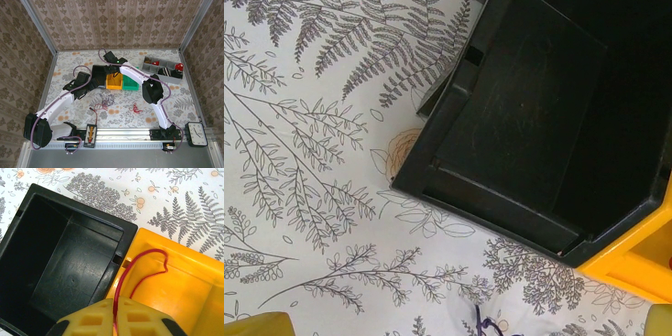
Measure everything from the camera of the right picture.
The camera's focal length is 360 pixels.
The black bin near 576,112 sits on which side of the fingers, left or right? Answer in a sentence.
To line up with the black bin near 576,112, the gripper must shift right.
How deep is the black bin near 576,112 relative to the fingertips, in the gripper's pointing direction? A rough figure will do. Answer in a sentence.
Along the tool axis, the black bin near 576,112 sits beyond the tool tip by 19 cm.
